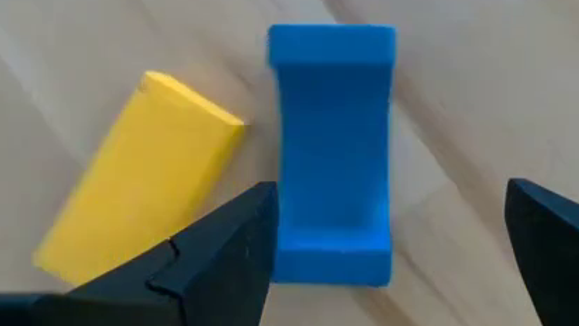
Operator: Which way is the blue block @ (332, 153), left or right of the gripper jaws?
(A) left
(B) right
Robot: (A) left
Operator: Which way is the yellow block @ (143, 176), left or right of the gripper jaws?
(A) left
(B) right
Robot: (A) left
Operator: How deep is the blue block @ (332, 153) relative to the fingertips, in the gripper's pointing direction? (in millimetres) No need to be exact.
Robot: 13 millimetres.
